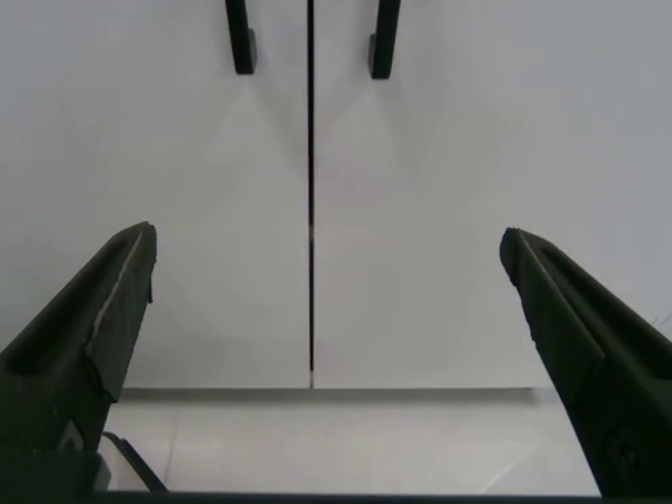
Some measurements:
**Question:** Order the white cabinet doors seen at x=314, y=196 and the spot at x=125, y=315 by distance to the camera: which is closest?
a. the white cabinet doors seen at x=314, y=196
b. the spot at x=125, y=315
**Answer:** b.

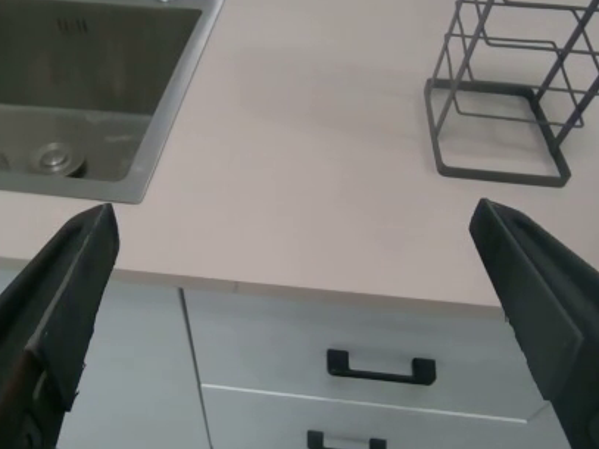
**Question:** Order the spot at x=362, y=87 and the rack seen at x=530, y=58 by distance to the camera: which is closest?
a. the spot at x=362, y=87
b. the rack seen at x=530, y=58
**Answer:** a.

